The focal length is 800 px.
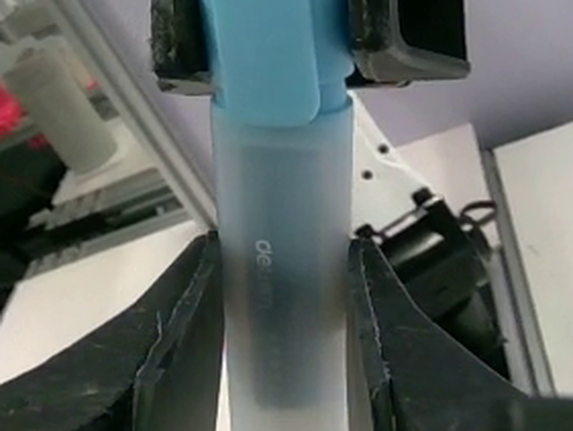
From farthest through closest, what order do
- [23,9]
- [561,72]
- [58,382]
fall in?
[23,9]
[561,72]
[58,382]

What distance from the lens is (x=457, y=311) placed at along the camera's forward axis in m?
0.57

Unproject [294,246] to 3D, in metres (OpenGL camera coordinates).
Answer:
(0.002, -0.005, -0.139)

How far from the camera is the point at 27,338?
936 millimetres

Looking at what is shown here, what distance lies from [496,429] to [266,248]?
0.10 meters

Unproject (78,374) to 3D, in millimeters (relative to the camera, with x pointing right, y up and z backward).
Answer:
(-22, -16, -86)

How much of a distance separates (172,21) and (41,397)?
0.06m

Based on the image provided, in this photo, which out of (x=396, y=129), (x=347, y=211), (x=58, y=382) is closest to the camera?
(x=58, y=382)

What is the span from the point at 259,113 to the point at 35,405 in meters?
0.07

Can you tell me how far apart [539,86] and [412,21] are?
675 mm

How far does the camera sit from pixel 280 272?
141 mm

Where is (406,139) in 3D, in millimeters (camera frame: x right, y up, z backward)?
(131, 83, -863)

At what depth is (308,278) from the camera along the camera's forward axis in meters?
0.14

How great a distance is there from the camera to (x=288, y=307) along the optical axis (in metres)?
0.14

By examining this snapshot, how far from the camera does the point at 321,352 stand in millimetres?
150

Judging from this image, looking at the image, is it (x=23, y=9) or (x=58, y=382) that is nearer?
(x=58, y=382)

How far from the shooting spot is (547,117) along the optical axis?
2.715 ft

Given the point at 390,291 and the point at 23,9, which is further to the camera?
the point at 23,9

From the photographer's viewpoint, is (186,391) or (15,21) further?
(15,21)

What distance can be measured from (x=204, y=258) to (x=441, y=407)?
0.202ft

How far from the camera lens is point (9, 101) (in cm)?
142.8

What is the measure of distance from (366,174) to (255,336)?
0.40 meters

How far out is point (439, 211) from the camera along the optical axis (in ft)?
1.74
